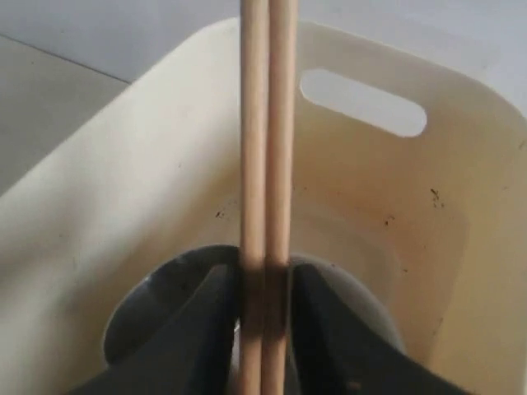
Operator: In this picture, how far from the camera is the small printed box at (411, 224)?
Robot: No small printed box visible
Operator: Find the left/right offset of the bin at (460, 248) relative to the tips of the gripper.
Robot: 10.3 cm to the right
